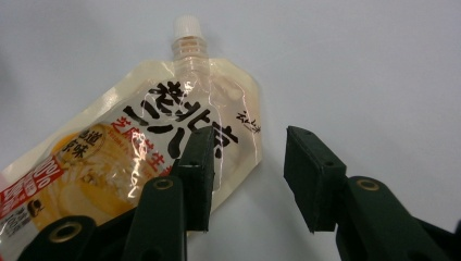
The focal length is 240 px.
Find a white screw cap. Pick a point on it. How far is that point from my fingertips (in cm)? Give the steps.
Where the fingertips would meet: at (248, 148), depth ≈ 11.2 cm
White screw cap: at (186, 23), depth ≈ 14.9 cm
Forward = object depth − fingertip depth = 14.9 − 11.2 = 3.7 cm
Right of the fingertips ≈ -3.6 cm
Down from the fingertips ≈ -7.7 cm
Distance = √(forward² + right² + down²) = √(3.7² + (-3.6)² + (-7.7)²) = 9.3 cm
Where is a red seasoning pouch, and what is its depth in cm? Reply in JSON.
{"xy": [81, 176], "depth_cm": 10.7}
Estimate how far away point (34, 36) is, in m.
0.17
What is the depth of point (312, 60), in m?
0.16
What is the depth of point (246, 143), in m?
0.12
